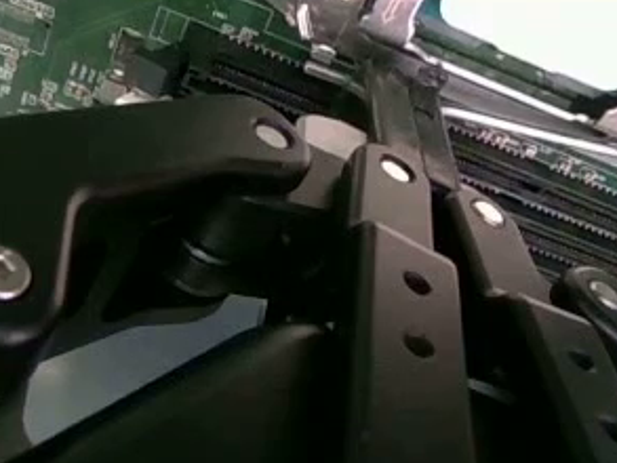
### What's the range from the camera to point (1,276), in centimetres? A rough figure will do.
7 cm

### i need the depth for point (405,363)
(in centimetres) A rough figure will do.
8 cm

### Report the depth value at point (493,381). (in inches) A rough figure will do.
4 in

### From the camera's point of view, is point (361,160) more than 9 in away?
No

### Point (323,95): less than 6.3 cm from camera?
No

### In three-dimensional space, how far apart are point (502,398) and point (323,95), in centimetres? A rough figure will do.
8 cm

